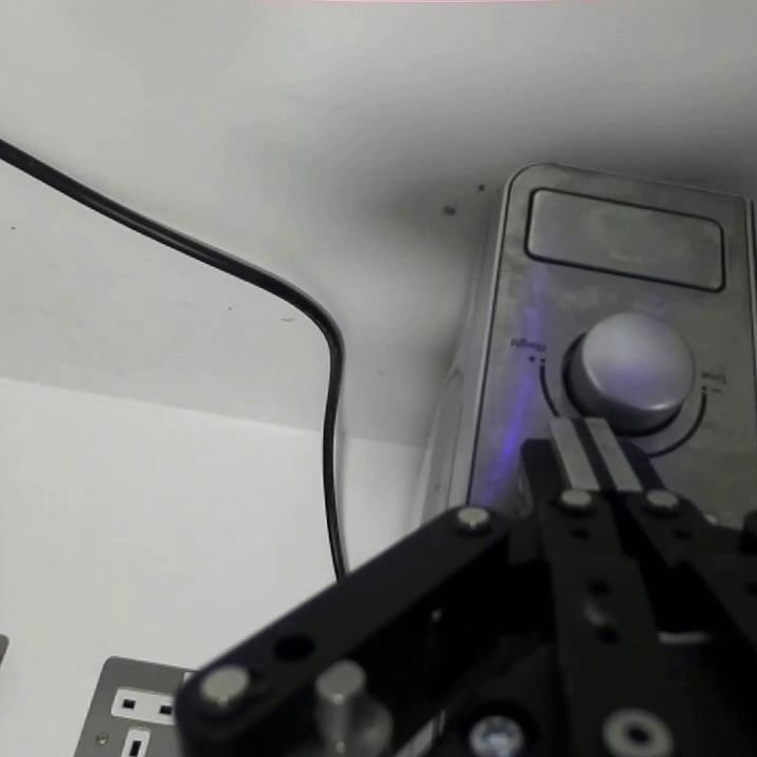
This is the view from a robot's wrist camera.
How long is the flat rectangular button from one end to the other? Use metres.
0.059
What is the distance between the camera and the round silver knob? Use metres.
0.183
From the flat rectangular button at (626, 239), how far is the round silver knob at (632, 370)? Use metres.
0.051
